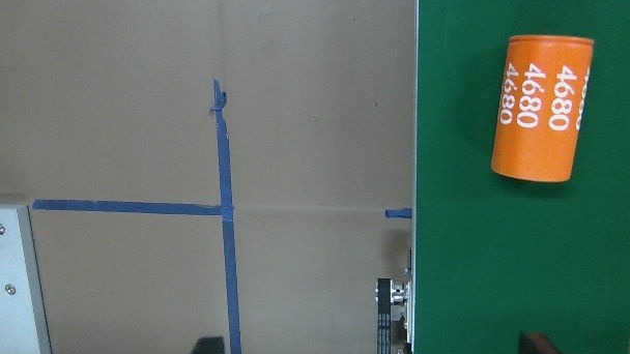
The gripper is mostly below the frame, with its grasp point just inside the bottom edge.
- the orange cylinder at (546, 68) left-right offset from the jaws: 11 centimetres to the right.
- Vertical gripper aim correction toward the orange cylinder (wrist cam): Up.
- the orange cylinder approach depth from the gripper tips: 12 centimetres.
